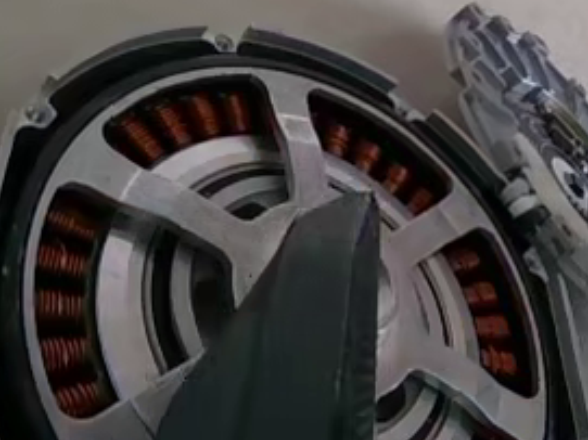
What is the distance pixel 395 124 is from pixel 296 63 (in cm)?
2.2

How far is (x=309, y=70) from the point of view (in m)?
0.150

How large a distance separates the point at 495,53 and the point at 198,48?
0.076 meters

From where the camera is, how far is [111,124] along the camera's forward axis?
0.127 m

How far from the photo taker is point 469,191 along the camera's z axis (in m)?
0.154

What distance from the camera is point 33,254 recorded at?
11.1 cm

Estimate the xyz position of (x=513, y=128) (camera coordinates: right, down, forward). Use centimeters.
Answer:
(4.4, -1.8, 16.8)

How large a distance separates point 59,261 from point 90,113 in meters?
0.022

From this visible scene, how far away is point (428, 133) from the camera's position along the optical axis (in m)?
0.159

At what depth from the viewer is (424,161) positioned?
15.5 centimetres

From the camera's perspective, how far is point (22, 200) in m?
0.114

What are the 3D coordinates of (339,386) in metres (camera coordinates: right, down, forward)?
(0.004, 0.013, 0.071)

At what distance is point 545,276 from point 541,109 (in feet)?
0.136

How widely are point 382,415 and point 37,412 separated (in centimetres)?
4.6

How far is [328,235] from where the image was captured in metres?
0.099

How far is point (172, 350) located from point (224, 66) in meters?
0.049

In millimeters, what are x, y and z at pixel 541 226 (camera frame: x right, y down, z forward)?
(45, 1, 154)

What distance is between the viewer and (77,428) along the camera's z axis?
104 millimetres
